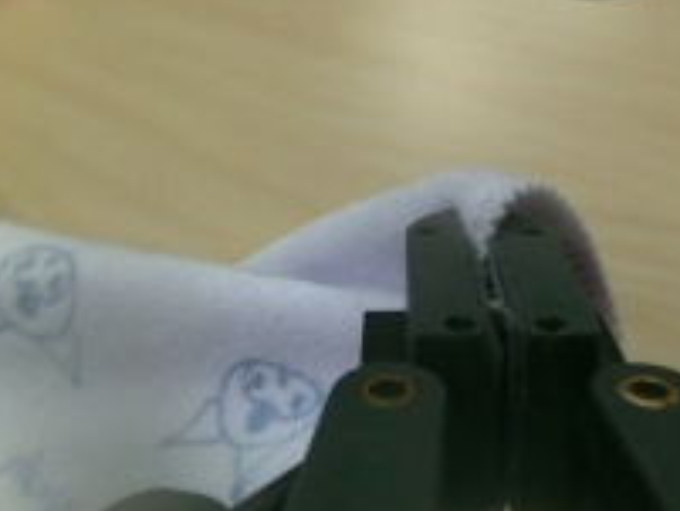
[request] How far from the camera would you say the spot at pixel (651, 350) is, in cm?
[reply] 21 centimeters
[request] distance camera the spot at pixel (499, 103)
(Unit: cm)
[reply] 29 centimeters
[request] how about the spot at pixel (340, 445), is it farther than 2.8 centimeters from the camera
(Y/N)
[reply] Y
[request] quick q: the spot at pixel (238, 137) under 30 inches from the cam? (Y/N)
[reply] Y
